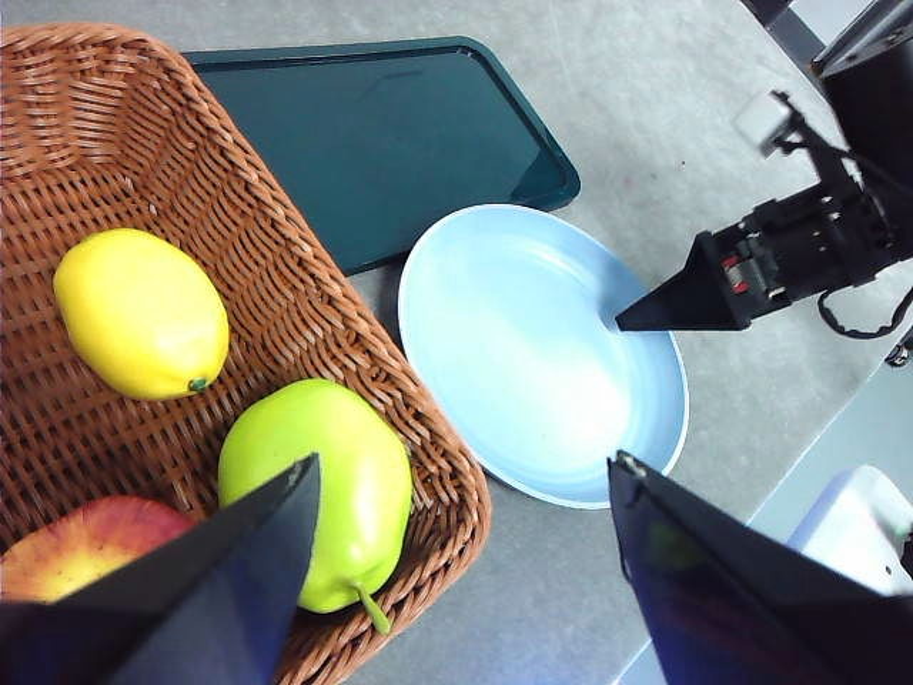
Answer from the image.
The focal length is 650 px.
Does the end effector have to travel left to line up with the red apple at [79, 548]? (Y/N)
Y.
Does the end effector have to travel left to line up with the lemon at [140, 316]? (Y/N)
Y.
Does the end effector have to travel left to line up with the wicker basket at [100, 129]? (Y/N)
Y.
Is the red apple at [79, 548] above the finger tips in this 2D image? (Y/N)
N.
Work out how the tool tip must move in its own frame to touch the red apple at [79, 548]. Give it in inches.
Shift 4.5 inches left, 2.0 inches down and 1.6 inches forward.
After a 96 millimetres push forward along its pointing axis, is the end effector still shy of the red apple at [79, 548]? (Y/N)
N.
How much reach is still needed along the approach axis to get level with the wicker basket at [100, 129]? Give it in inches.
That'd be 8.7 inches.
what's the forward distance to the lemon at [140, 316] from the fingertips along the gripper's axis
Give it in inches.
Still 4.7 inches.
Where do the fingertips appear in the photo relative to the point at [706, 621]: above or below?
The fingertips appear above the point at [706, 621] in the photo.
